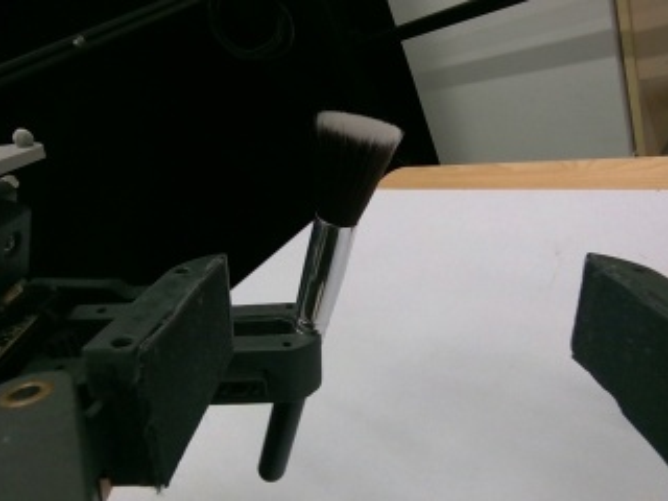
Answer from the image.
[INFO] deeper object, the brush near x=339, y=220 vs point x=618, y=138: point x=618, y=138
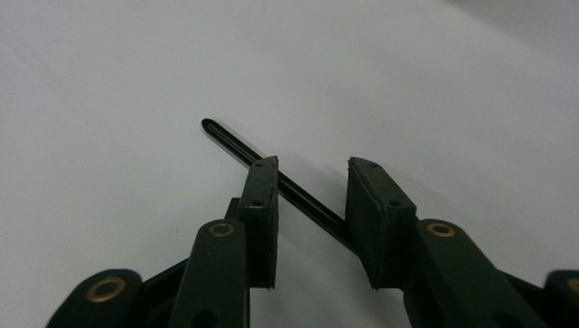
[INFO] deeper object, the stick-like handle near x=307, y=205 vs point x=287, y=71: point x=287, y=71
